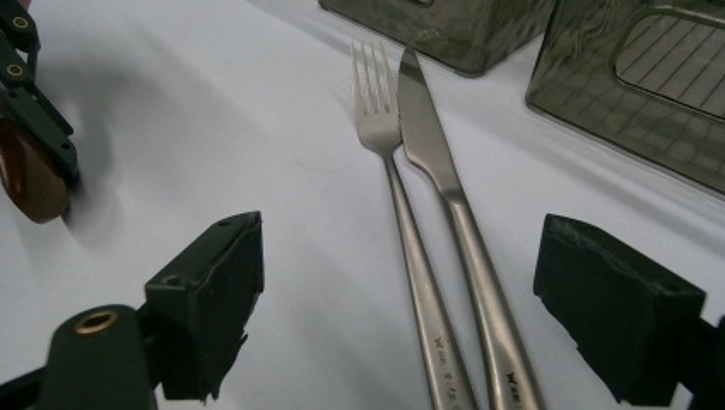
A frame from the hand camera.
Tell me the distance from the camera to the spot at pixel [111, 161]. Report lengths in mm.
about 191 millimetres
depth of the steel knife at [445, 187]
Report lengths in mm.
about 164 millimetres
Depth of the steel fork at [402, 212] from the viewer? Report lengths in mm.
about 157 millimetres
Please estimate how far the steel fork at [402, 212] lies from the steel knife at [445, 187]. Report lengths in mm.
about 24 millimetres
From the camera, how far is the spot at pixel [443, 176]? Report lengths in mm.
about 168 millimetres
